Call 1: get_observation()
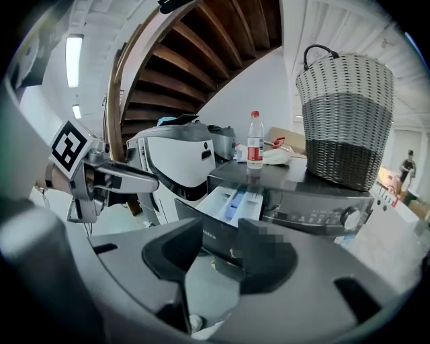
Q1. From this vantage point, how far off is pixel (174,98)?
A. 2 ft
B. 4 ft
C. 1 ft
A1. B. 4 ft

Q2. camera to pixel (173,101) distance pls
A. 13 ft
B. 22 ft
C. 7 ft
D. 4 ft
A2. D. 4 ft

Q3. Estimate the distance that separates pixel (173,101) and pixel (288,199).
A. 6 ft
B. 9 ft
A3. A. 6 ft

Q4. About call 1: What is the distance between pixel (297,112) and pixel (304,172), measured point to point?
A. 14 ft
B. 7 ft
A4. A. 14 ft

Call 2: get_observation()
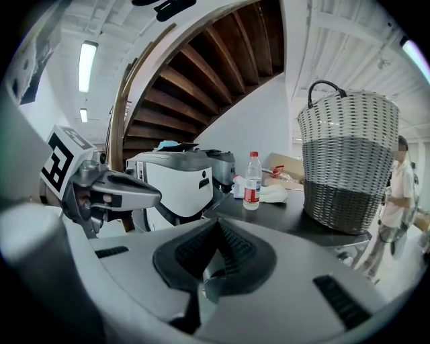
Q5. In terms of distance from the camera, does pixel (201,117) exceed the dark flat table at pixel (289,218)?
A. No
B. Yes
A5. B. Yes

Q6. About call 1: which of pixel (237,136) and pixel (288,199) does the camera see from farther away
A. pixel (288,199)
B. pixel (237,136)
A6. B. pixel (237,136)

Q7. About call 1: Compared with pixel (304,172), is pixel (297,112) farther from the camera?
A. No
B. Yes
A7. B. Yes

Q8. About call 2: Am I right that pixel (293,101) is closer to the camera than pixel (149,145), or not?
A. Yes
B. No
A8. B. No

